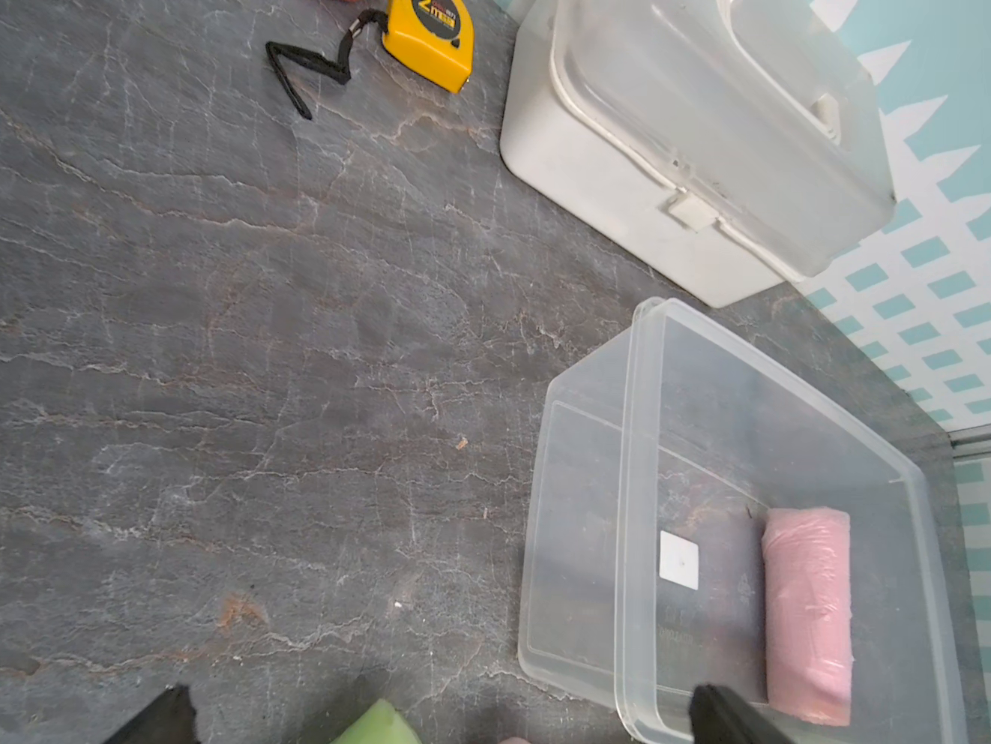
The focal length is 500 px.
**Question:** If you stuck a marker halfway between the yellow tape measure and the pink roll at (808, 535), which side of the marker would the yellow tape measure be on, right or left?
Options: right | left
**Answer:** left

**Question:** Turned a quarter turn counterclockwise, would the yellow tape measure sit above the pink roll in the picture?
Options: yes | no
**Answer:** no

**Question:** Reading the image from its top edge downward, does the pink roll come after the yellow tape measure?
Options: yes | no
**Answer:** yes

